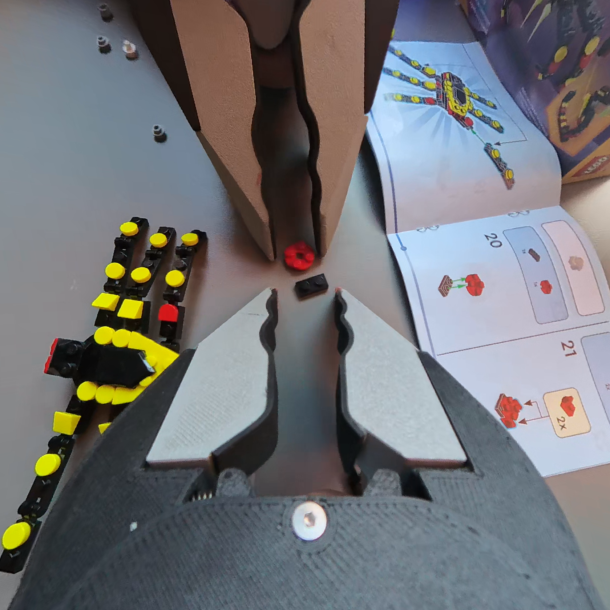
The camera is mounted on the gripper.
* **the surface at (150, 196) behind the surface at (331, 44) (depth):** 2.3 in
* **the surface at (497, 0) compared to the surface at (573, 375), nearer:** the surface at (573, 375)
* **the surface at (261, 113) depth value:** 7.5 in
